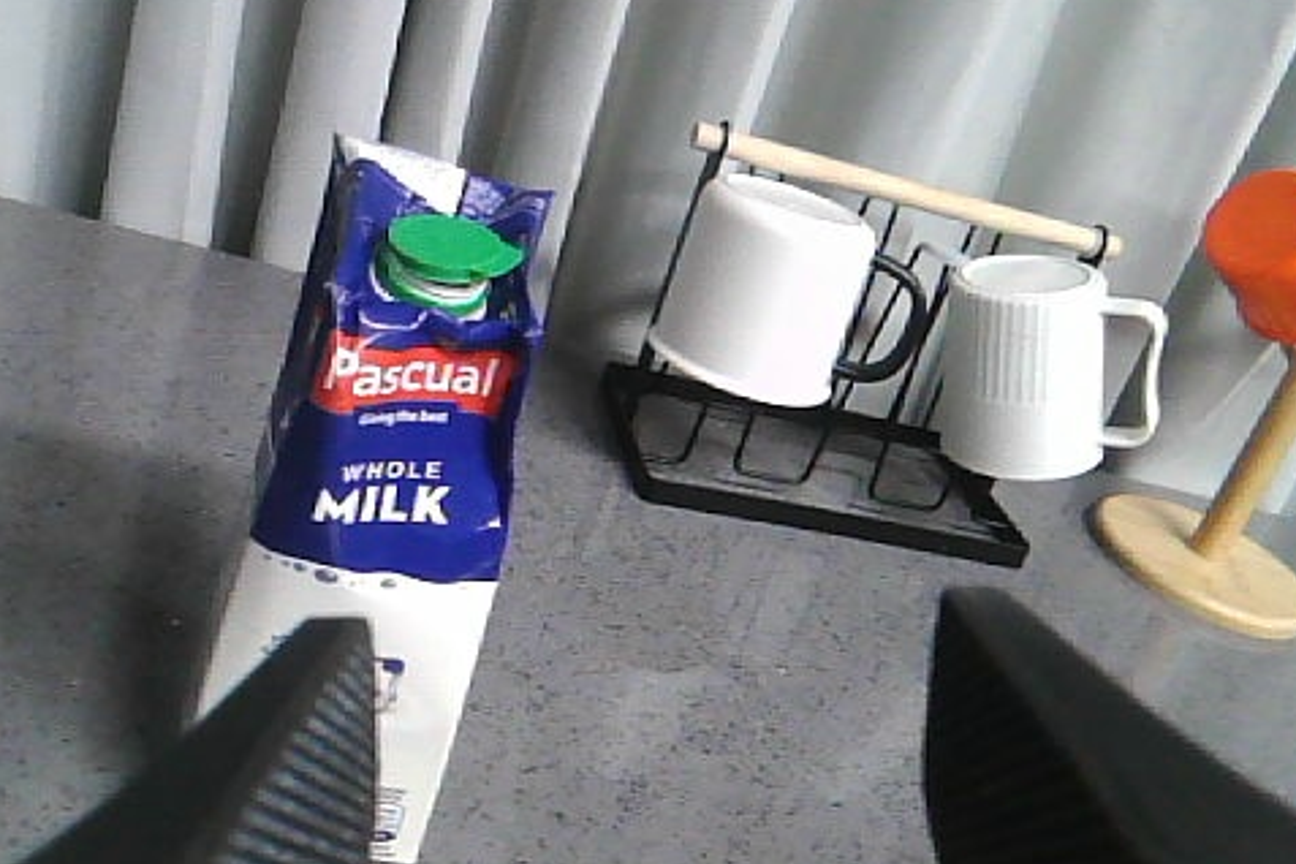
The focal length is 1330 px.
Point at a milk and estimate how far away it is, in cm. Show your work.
Position in the image: (417, 482)
Endpoints: (259, 471), (508, 537)
Apparent span = √((508 − 259)² + (537 − 471)²) = 258 px
Physical span ≈ 6.8 cm
Distance = focal length × physical span / apparent span = 1330 × 6.8 / 258 = 35.1 cm
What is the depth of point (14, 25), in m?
0.716
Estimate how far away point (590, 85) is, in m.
0.780
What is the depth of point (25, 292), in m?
0.655
